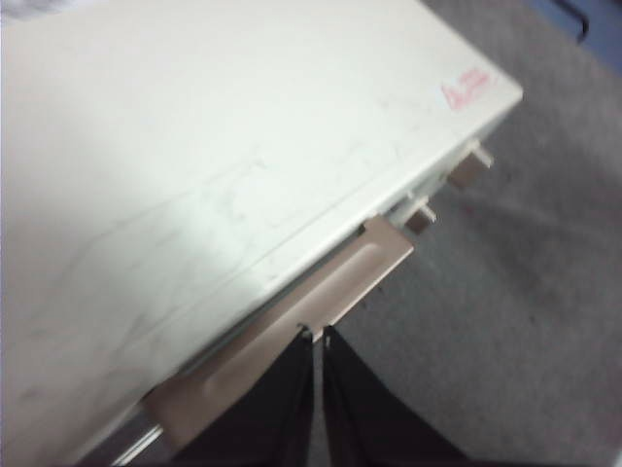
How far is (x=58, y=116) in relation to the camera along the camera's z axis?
0.189 m

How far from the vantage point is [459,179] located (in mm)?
316

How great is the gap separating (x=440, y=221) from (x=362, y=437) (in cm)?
43.3

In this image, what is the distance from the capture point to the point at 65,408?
140 millimetres

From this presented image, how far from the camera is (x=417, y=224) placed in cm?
37.5

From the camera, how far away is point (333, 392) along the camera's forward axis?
90 mm

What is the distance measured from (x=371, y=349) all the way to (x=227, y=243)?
247 mm

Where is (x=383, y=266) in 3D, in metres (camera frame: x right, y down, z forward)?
(0.031, 0.015, 0.207)

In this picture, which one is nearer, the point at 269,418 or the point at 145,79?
the point at 269,418

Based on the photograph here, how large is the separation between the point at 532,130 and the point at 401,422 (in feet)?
2.007

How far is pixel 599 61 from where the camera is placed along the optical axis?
0.727m

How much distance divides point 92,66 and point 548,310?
45.6 cm

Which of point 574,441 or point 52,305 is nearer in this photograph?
point 52,305

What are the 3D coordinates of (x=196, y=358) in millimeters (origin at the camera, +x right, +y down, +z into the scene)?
(-45, 46, 164)

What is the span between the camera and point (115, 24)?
222mm

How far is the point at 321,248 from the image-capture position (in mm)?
193

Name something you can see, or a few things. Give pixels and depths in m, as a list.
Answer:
- beige handle [293,315]: 0.186 m
